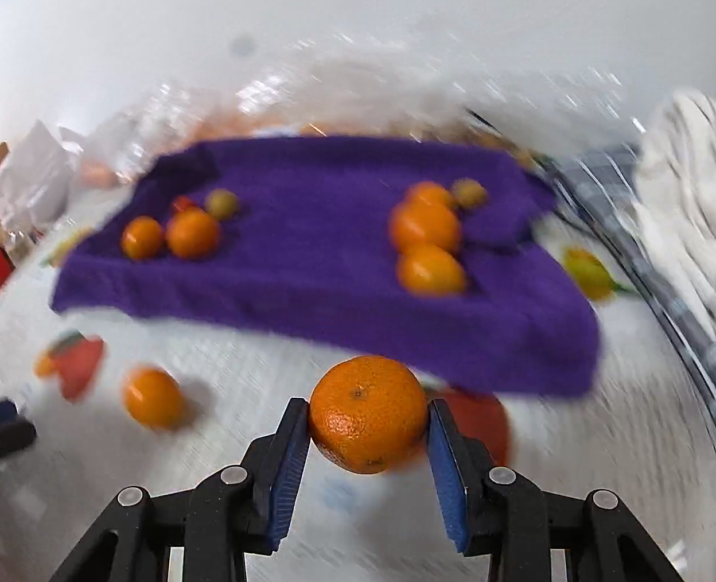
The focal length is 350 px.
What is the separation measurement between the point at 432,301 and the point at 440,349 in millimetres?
25

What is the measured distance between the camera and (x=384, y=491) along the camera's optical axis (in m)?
0.13

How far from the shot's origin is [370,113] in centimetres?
32.8

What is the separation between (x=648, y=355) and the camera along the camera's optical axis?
167mm

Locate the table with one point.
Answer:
(667,473)

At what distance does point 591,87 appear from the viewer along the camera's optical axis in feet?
0.75

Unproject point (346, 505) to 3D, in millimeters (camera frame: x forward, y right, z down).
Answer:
(129, -5, 90)

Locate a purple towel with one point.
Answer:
(304, 272)

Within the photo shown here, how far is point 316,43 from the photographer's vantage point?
338 millimetres

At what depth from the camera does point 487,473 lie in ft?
0.24

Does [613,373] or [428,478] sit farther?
[613,373]

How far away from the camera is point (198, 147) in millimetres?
335

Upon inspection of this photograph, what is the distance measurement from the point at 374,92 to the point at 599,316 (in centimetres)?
30.2

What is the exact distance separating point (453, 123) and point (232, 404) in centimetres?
31.0

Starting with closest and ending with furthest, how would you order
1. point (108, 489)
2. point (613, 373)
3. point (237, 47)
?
point (108, 489) < point (613, 373) < point (237, 47)

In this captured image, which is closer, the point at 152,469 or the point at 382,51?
the point at 152,469

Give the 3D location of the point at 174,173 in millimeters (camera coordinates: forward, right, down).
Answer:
(304, -181, -120)

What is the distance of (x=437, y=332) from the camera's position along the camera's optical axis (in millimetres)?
163

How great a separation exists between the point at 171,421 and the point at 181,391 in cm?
1.6
